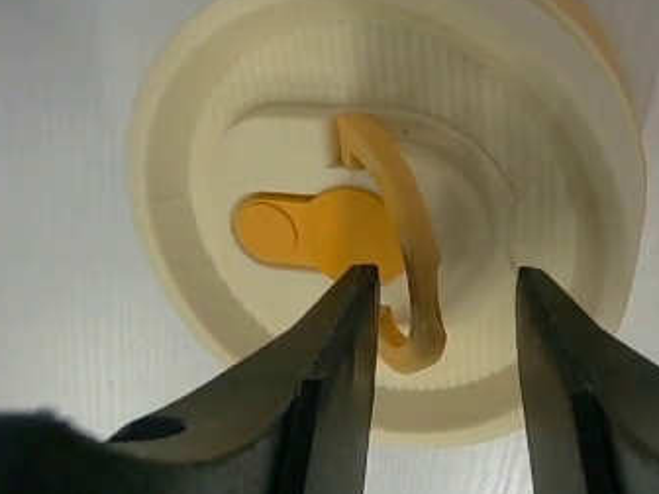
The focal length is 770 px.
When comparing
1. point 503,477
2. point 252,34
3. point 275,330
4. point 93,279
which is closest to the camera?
point 252,34

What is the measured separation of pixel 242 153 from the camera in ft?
0.55

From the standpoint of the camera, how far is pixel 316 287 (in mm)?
179

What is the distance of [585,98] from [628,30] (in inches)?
2.62

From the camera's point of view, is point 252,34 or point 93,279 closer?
point 252,34

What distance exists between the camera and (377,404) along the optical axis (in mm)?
192

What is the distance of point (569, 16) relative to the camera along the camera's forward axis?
0.16m

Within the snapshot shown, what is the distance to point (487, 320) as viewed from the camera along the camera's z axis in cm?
17.1

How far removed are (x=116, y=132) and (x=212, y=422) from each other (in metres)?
0.20

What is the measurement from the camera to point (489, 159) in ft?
0.49

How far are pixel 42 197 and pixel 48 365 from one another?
7.4 cm

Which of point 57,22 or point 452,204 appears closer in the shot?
point 452,204

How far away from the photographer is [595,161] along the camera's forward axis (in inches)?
5.42

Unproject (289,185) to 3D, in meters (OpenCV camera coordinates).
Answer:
(-0.008, -0.013, 0.168)

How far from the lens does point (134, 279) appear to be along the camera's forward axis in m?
0.28

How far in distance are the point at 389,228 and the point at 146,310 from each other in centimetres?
15.3

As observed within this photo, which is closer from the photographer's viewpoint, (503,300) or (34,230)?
(503,300)

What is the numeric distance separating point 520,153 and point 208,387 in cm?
8.1

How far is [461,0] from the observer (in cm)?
14.0

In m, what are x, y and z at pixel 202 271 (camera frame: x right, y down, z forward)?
(-0.030, 0.006, 0.194)

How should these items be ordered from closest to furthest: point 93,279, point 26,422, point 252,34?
point 26,422, point 252,34, point 93,279

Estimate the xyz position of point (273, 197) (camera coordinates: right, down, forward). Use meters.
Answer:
(-0.012, -0.011, 0.171)
